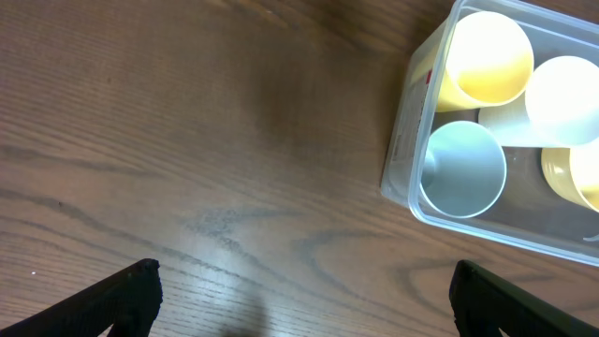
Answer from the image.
Does the container at column 533, row 221 lie on the left-hand or right-hand side of the gripper?
[A] right
[B] left

A

distance from fingertips to the yellow cup at column 571, row 164?
[A] 99.1 centimeters
[B] 32.1 centimeters
[C] 18.2 centimeters
[D] 56.4 centimeters

B

How big is the gap between the gripper tips and the white cup at column 464, row 171?
[A] 24.0 centimeters
[B] 52.1 centimeters

A

Robot, how far forward along the tool axis is the container at column 533, row 221 from your fingertips?
[A] 20.9 centimeters
[B] 31.0 centimeters

A

